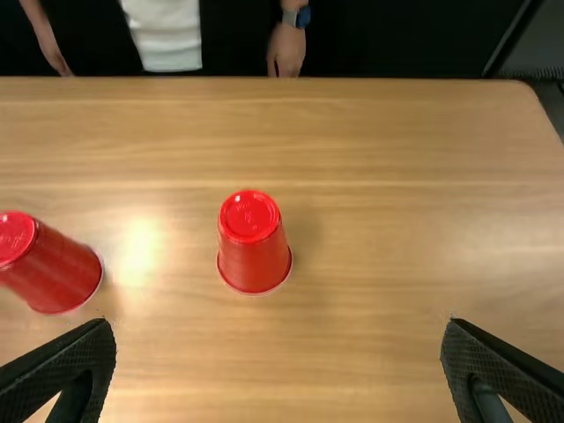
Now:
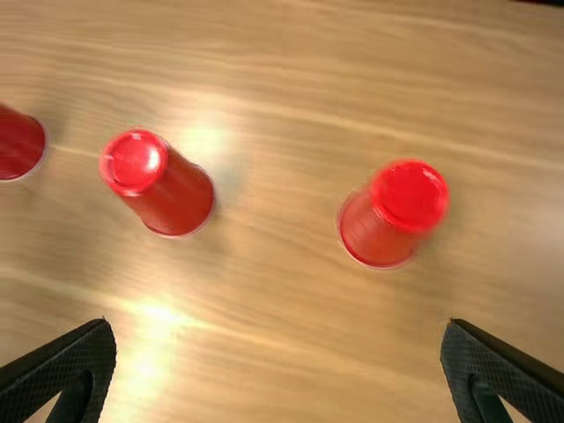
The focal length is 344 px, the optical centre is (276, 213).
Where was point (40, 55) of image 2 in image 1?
out of view
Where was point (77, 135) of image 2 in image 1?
out of view
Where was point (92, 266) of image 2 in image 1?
out of view
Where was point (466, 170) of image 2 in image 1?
[317, 199]
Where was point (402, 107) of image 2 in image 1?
[257, 163]
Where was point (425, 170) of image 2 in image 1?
[254, 194]
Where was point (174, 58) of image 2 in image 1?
[58, 160]
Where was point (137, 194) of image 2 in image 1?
[7, 266]
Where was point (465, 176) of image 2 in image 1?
[317, 204]
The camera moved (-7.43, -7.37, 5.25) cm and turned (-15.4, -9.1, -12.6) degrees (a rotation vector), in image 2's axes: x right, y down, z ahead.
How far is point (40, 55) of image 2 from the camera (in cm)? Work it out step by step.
Same point in image 1: out of view, so can't triangulate
Depth by eye ≈ 48.2 cm
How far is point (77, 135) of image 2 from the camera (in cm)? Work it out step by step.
Same point in image 1: out of view, so can't triangulate
Depth by eye ≈ 44.5 cm
